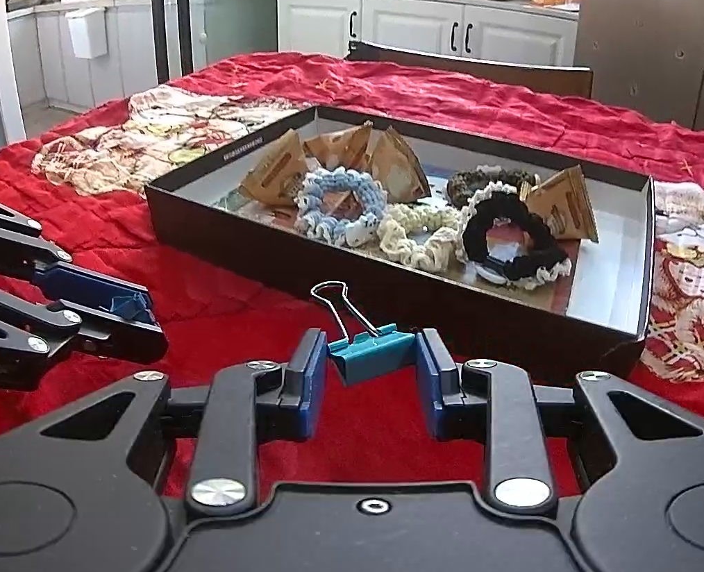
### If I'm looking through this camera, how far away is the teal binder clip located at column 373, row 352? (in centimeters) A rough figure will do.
Around 13 centimeters.

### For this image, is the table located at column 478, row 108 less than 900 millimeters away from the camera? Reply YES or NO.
YES.

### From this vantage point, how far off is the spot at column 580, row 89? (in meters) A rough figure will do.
Around 0.75 meters.

